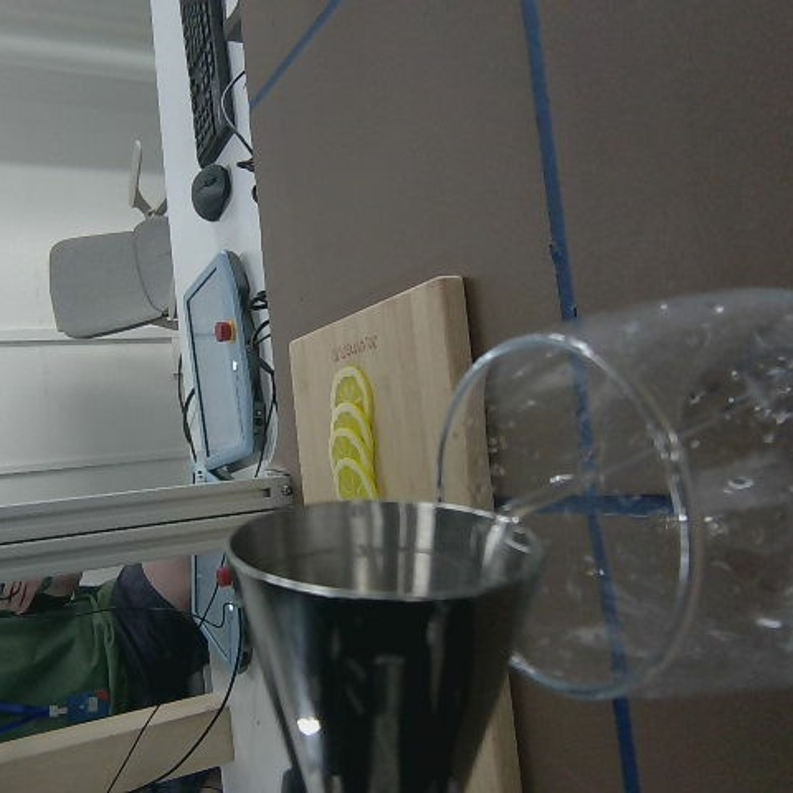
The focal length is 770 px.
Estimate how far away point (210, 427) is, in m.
1.21
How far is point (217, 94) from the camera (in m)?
1.14
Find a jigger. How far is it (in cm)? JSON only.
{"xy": [415, 698], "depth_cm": 18.7}
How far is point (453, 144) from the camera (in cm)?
47.4
